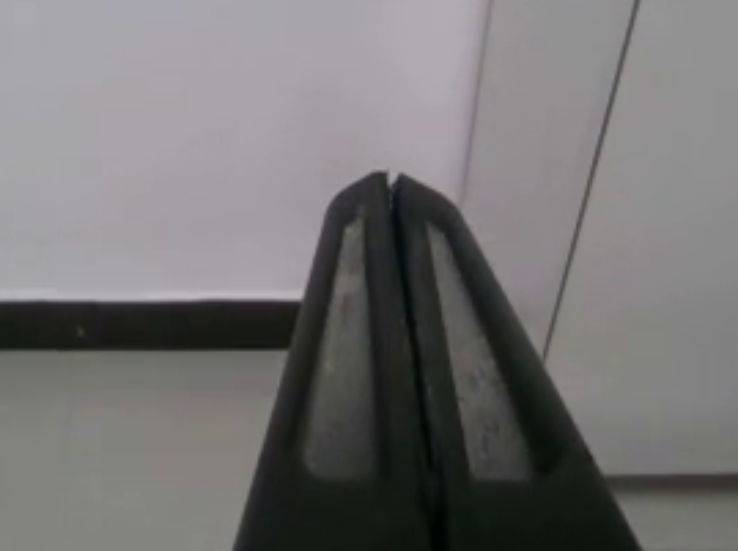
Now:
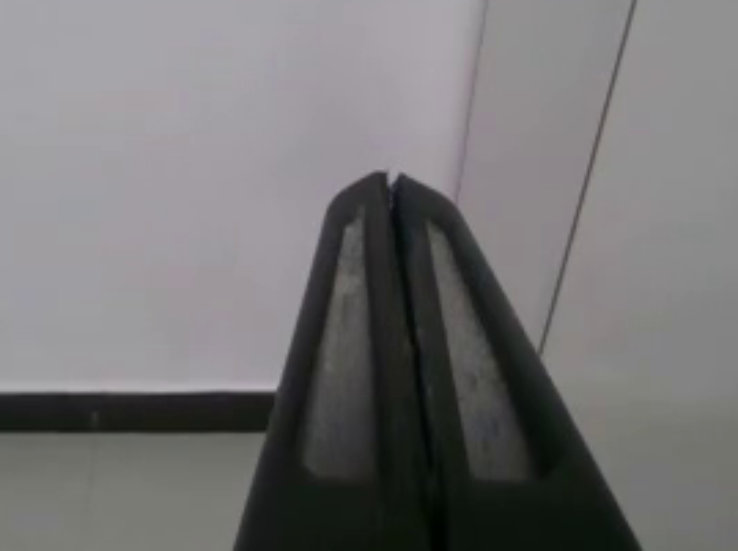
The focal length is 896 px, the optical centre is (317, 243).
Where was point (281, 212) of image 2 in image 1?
[283, 80]
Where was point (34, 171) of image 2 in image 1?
[6, 29]
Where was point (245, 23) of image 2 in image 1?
out of view
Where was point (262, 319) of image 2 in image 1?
[263, 213]
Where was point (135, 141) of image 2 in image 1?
out of view
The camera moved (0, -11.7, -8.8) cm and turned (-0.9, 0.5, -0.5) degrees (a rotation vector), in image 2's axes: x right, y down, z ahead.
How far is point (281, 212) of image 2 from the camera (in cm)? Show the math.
Same point in image 1: (283, 80)
Lens distortion: small
With the camera's turn undone = (283, 80) rotated by (0.9, -0.5, 0.5) degrees = (277, 65)
Disparity in y = 65 - 212 = -147 px
Pixels from centre = 65 - 243 = -178 px
Depth = (focal length · move down - pixels from centre · move ahead) / disparity = (896 · (-11.7) - (-178) · (-8.8)) / (-147) = (-10483.2 - 1566.4) / (-147) = -12049.6 / (-147) = 82.0 cm
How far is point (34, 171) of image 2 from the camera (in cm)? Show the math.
Same point in image 1: (6, 29)
Lens distortion: small
With the camera's turn undone = (6, 29) rotated by (0.9, -0.5, 0.5) degrees = (-2, 11)
Disparity in y = 11 - 171 = -160 px
Pixels from centre = 11 - 243 = -232 px
Depth = (focal length · move down - pixels from centre · move ahead) / disparity = (896 · (-11.7) - (-232) · (-8.8)) / (-160) = (-10483.2 - 2041.6) / (-160) = -12524.8 / (-160) = 78.3 cm
